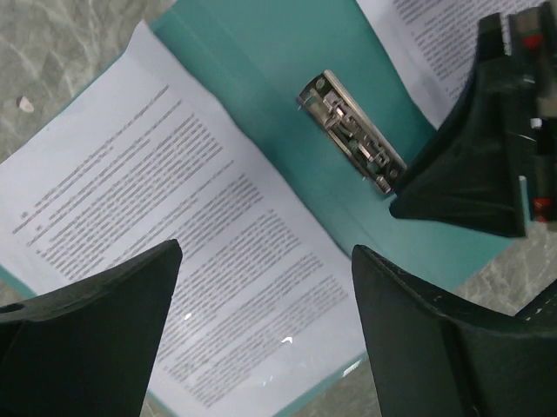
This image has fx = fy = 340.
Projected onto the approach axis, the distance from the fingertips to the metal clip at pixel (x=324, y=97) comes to 15.6 centimetres.
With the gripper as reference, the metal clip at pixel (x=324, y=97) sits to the right.
